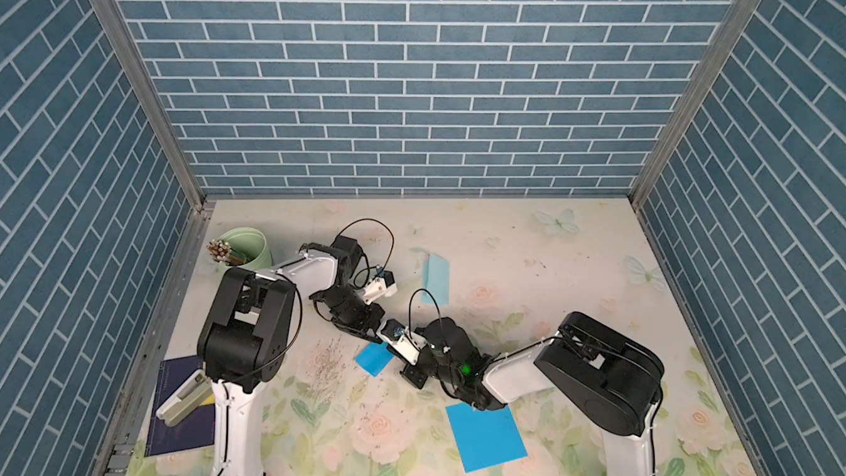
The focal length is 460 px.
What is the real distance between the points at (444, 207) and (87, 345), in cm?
83.0
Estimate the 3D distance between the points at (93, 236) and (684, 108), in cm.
125.0
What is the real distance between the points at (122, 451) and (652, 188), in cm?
133.8
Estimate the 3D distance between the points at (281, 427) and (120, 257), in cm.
47.1
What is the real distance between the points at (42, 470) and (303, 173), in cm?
78.4
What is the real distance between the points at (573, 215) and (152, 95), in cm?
104.2
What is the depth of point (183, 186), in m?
1.207
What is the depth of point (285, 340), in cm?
59.7
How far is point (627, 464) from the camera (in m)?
0.587
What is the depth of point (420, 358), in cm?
84.6
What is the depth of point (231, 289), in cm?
58.1
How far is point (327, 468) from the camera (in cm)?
81.0
